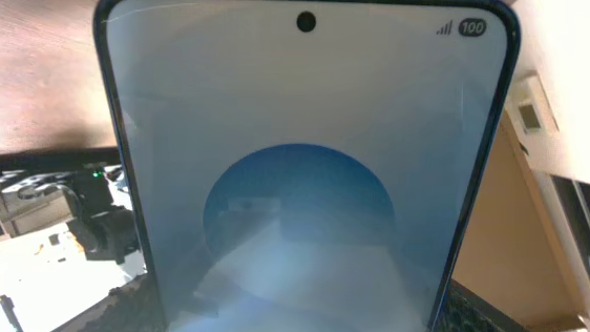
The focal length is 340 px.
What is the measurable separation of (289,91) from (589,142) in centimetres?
73.3

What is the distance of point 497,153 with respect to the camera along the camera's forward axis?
87.7cm

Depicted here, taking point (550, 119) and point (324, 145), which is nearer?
point (324, 145)

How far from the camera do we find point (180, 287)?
8.6cm

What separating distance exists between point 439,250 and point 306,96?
4.8 centimetres

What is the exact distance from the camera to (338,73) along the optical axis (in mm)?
65

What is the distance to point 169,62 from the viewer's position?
65 millimetres

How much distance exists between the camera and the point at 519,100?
0.751 metres

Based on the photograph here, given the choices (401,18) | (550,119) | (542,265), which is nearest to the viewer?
(401,18)

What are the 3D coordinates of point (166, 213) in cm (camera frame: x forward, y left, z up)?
(7.8, 2.9, -1.1)

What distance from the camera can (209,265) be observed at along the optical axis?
83 millimetres

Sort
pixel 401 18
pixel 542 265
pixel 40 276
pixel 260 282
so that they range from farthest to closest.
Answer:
pixel 40 276, pixel 542 265, pixel 260 282, pixel 401 18

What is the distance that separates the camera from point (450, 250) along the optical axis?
7.9cm

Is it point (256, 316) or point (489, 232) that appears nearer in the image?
point (256, 316)

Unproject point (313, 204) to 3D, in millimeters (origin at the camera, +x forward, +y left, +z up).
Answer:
(75, -4, -8)

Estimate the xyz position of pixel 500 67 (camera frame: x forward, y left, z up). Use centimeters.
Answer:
(6.3, -3.9, 1.8)

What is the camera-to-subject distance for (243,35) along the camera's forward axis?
6.3 centimetres

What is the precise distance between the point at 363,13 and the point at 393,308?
7.0cm

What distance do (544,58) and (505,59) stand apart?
72.3 centimetres

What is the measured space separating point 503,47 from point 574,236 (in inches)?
37.84

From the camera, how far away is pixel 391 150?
0.070 metres

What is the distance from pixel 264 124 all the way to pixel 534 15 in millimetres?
732

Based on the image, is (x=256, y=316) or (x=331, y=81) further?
(x=256, y=316)
